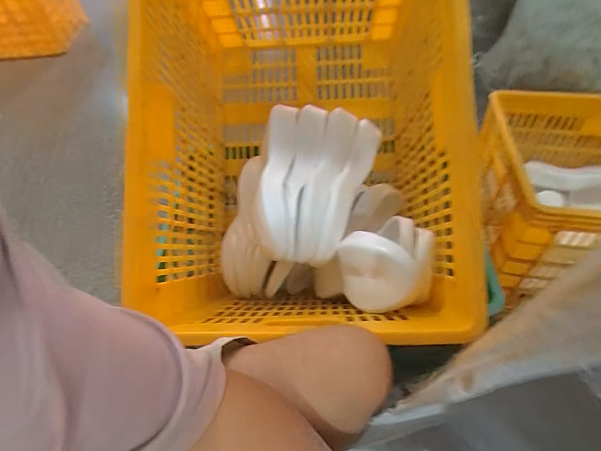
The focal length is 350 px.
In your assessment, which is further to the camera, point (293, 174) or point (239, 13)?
point (239, 13)

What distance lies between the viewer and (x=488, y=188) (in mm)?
1003

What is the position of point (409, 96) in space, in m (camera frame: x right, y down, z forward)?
(0.250, -0.297, 0.808)

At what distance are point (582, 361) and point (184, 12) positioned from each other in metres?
0.73

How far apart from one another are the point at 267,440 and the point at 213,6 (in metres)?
0.83

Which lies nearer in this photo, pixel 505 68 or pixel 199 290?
pixel 199 290

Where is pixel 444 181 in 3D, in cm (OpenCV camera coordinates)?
(22.3, -6.8, 54.2)

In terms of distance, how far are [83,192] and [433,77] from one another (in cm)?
136.2

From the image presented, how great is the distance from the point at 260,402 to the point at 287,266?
1.474 ft

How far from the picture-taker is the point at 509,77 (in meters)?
1.70

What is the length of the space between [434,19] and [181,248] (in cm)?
59.5

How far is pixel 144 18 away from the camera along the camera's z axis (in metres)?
0.57

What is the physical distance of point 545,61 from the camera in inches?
61.44

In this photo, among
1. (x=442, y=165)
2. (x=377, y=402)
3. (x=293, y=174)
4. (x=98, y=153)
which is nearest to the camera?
(x=377, y=402)

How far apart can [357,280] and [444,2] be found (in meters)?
0.47

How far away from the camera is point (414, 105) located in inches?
30.04

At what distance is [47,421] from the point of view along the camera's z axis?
0.18m

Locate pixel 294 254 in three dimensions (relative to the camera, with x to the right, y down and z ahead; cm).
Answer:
(-1.1, 5.2, 62.2)

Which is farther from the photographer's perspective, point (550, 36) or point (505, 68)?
point (505, 68)

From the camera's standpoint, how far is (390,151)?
90.2cm

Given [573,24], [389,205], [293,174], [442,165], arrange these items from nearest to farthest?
[442,165] → [293,174] → [389,205] → [573,24]

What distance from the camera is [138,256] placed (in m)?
0.53

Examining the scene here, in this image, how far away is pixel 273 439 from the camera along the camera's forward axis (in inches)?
10.21
